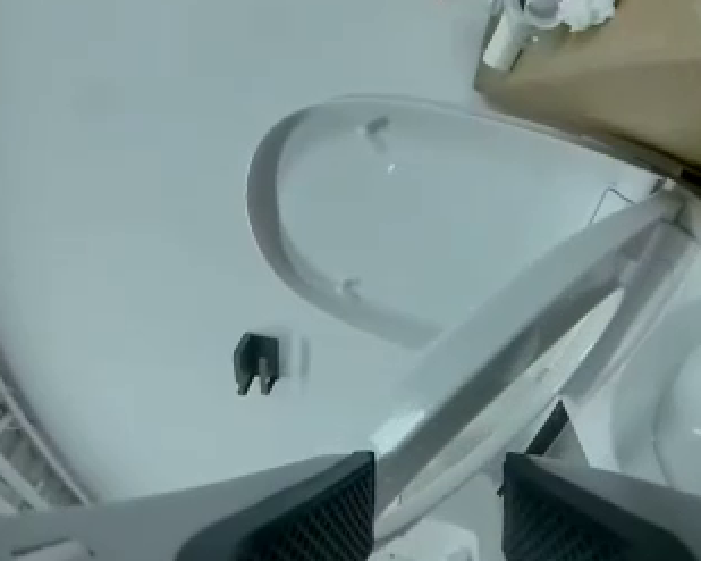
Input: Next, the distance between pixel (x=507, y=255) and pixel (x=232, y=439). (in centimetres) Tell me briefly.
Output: A string stretched from pixel (x=507, y=255) to pixel (x=232, y=439) would measure 129.6 centimeters.
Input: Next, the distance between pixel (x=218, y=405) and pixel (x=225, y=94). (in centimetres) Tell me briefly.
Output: A string stretched from pixel (x=218, y=405) to pixel (x=225, y=94) would measure 99.1 centimeters.
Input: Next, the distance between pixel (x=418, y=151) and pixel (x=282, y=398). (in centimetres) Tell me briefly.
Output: A string stretched from pixel (x=418, y=151) to pixel (x=282, y=398) would measure 95.1 centimeters.
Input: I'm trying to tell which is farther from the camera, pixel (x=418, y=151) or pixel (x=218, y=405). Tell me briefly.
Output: Checking pixel (x=418, y=151) against pixel (x=218, y=405), the farther from the camera turns out to be pixel (x=218, y=405).
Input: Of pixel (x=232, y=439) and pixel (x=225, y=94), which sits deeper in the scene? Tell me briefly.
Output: Checking pixel (x=232, y=439) against pixel (x=225, y=94), the farther from the camera turns out to be pixel (x=232, y=439).
